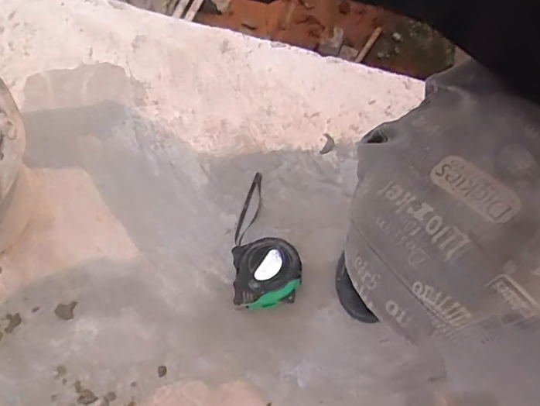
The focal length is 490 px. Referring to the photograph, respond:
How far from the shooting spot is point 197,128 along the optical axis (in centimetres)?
68.0

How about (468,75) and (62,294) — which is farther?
(62,294)

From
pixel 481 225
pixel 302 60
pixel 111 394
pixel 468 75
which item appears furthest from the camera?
pixel 302 60

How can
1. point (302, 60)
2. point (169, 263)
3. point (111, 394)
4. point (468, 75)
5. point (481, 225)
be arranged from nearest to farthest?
point (481, 225) → point (468, 75) → point (111, 394) → point (169, 263) → point (302, 60)

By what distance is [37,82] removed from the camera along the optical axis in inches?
28.03

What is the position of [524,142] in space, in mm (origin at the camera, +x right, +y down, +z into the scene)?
(105, -25, 203)

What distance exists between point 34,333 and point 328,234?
0.36 m

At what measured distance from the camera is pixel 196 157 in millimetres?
660

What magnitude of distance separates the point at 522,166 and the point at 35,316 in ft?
1.82

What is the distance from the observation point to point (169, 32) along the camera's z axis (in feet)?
2.44

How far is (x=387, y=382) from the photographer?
1.807ft

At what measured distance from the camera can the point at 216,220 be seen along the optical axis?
62.7cm

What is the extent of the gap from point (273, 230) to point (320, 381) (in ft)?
0.61

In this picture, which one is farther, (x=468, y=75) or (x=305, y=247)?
(x=305, y=247)

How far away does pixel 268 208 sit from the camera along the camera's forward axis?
633 millimetres

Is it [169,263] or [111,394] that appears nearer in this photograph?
[111,394]

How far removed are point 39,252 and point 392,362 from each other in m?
0.44

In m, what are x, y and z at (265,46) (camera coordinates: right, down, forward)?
(-0.006, -0.233, 0.739)

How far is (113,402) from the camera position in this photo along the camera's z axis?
54.0cm

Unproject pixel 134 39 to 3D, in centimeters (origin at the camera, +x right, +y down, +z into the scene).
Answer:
(-20.5, -24.6, 74.6)

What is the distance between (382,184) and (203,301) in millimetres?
404

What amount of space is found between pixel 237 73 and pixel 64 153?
26.3cm

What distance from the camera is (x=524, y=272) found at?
193 millimetres
